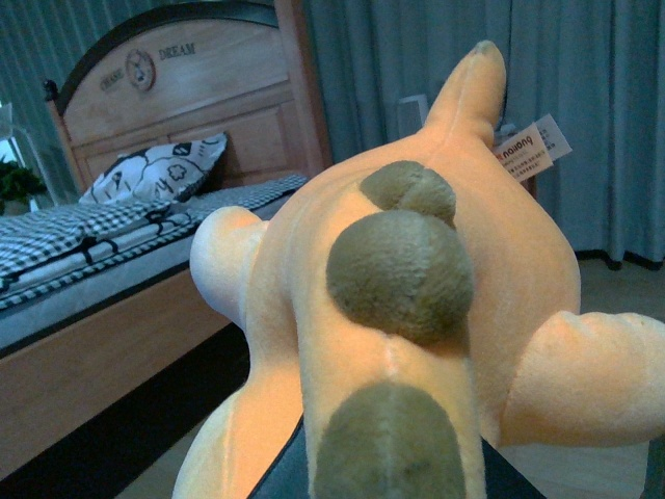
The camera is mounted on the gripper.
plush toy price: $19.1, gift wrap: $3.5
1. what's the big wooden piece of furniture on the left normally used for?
sleeping on
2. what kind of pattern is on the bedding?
it has a dark and white checkered pattern.
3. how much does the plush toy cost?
the plush toy costs $19.1.
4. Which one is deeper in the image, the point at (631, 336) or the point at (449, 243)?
the point at (631, 336)
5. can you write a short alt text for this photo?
an orange plush toy held up close to the camera in a bedroom, with a wooden bed and curtains behind it.
